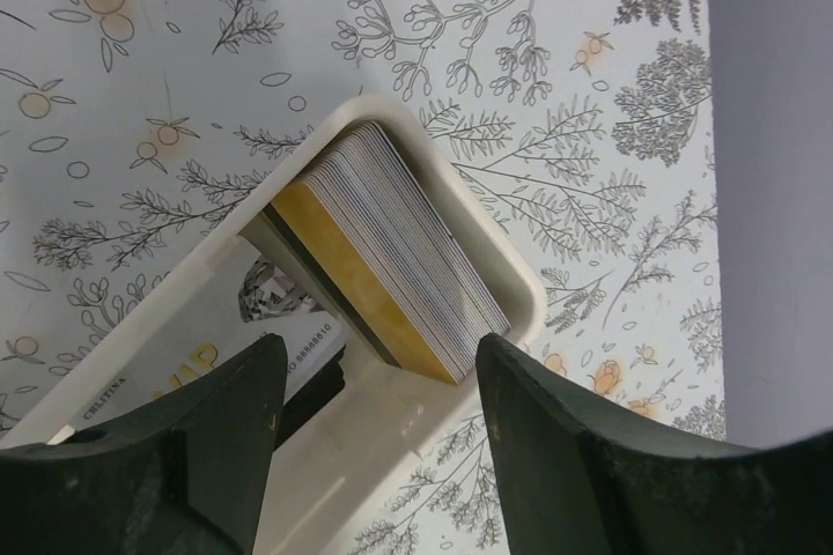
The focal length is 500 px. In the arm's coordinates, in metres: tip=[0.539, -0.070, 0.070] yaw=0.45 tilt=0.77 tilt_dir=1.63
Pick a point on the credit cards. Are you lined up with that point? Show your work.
Credit cards: at (397, 254)
Going straight down, the gripper lands at: (345, 315)
Offset right in the image ≈ 0.009 m
Offset up in the image ≈ 0.026 m
Image right, in the arm's axes = (cos(yaw), sin(yaw)) = (cos(0.45), sin(0.45)) = (0.900, 0.435)
Image up, in the arm's axes = (-sin(yaw), cos(yaw)) = (-0.435, 0.900)
Move = offset right × image right + offset up × image up = 0.009 × (0.900, 0.435) + 0.026 × (-0.435, 0.900) = (-0.003, 0.027) m
Target = tip + move = (0.539, -0.070) + (-0.003, 0.027) = (0.536, -0.043) m
Distance to move = √((-0.003)² + 0.027²) = 0.027 m
Lined up (within 0.02 m)? 0.027 ≥ 0.02, so no
